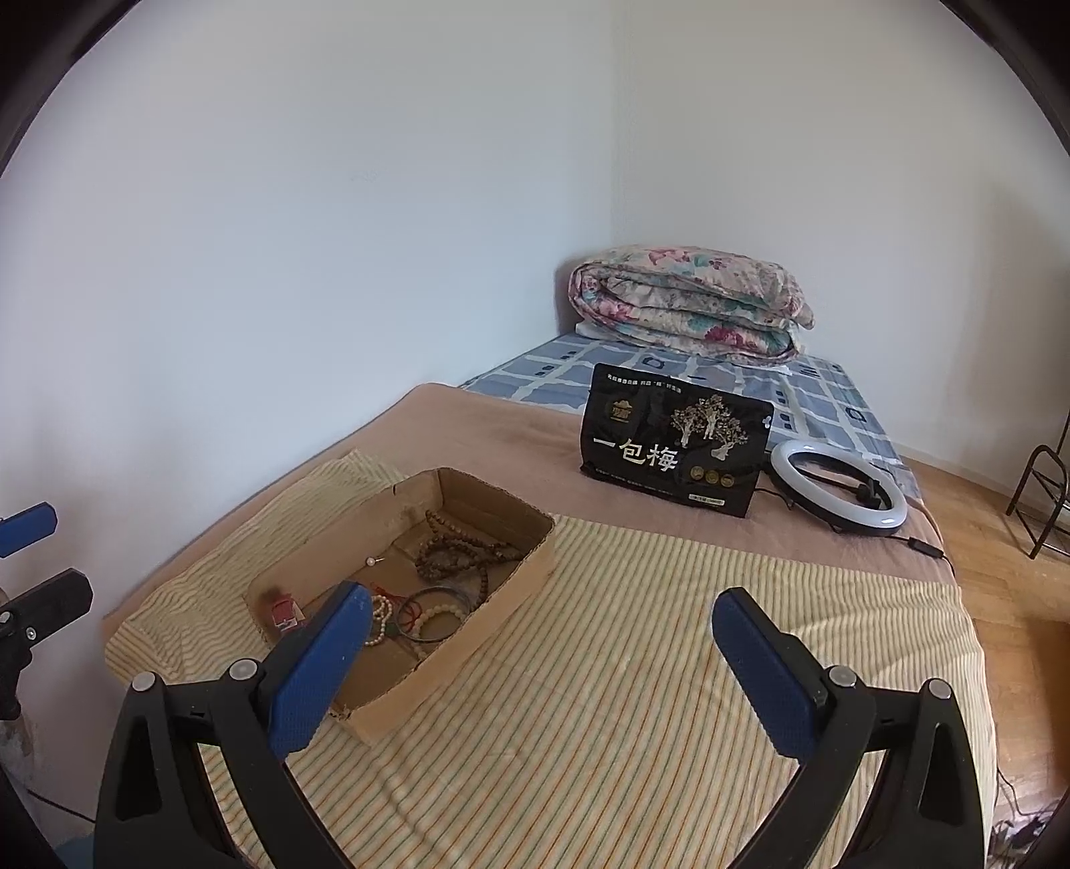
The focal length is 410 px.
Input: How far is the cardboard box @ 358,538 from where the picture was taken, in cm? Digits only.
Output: 39.1
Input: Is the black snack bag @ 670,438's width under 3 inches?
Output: no
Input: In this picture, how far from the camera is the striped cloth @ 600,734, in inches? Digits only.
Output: 10.1
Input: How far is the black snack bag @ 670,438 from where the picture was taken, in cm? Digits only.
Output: 49.8
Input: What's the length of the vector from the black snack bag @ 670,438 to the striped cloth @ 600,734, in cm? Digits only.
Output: 35.6
